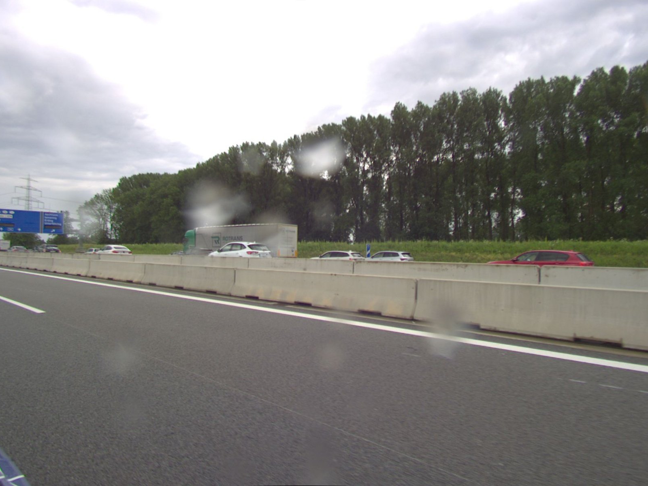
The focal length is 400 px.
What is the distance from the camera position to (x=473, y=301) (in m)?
7.52

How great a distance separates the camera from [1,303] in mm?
10330

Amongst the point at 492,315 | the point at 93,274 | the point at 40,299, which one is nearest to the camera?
the point at 492,315

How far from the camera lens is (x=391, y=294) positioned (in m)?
8.60

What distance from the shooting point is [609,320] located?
620cm

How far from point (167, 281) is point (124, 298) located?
3181 millimetres

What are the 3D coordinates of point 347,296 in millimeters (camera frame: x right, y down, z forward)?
(518, 1193, 9271)

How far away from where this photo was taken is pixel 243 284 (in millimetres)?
11787

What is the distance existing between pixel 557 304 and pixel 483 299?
1.13m

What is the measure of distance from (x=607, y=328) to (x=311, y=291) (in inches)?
232

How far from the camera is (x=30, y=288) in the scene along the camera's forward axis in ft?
47.4

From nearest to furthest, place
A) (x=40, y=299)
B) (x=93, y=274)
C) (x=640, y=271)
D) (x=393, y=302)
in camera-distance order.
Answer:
(x=393, y=302) < (x=640, y=271) < (x=40, y=299) < (x=93, y=274)

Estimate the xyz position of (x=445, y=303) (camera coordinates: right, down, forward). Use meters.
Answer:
(2.30, 1.12, 7.82)

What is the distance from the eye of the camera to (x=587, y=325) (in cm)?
635

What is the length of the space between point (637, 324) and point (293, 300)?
264 inches

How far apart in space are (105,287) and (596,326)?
15.0m

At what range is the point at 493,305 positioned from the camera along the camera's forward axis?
7305 millimetres

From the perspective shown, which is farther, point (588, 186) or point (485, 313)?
point (588, 186)

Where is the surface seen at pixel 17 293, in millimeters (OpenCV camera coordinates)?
(-10080, 1609, 12768)

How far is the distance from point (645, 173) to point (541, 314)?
315ft

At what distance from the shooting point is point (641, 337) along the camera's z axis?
5.91 m

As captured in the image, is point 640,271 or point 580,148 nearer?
point 640,271

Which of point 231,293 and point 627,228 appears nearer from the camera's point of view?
point 231,293
